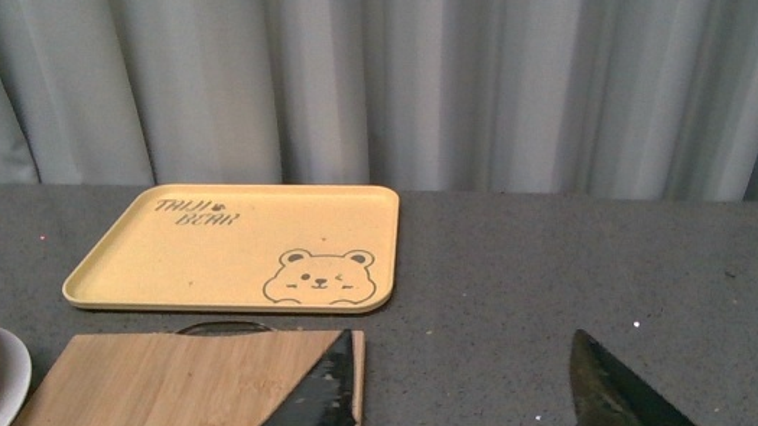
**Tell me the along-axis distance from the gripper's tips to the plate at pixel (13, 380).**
22.2 centimeters

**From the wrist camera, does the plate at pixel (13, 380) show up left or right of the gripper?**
Left

